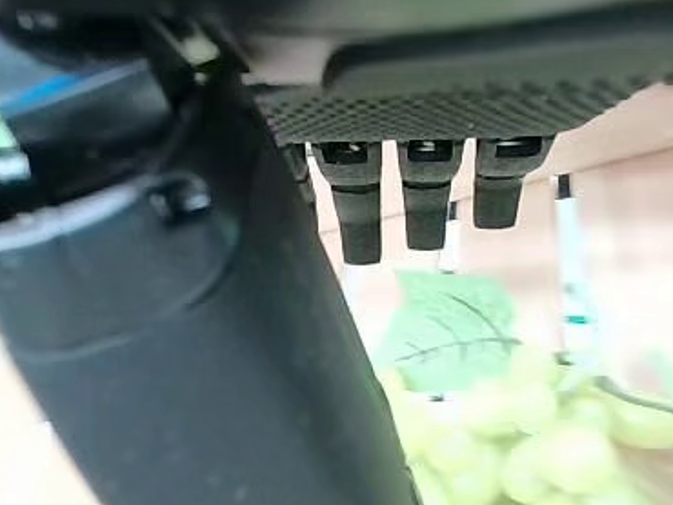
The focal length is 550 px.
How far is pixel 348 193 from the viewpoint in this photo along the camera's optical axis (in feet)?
0.489

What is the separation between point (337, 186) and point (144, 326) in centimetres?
9.7

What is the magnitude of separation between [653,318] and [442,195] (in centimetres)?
11.9

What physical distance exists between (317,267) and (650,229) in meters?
0.220

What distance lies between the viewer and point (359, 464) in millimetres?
66

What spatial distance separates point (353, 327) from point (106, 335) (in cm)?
3.0

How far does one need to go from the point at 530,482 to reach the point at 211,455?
0.139 m

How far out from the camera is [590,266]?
0.775 ft

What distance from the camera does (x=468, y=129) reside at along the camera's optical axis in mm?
86

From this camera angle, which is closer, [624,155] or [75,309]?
[75,309]

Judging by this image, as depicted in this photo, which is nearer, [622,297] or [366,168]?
[366,168]

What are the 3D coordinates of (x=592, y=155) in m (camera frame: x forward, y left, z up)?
(0.266, -0.124, 0.047)

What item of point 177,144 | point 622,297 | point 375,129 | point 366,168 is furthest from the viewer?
point 622,297

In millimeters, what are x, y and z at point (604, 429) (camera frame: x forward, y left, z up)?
(172, -87, -58)

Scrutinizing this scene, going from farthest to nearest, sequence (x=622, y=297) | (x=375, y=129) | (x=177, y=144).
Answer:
(x=622, y=297) → (x=375, y=129) → (x=177, y=144)

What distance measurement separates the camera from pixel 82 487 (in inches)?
11.67

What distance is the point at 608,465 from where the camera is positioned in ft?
0.530

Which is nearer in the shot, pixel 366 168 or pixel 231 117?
pixel 231 117

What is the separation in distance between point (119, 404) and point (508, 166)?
0.328ft

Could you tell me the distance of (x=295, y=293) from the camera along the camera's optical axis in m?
0.060

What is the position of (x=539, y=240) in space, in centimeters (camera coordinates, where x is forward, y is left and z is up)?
(25.6, -9.6, 0.5)

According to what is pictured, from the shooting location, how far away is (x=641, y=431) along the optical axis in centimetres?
17.5

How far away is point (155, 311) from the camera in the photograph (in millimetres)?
54
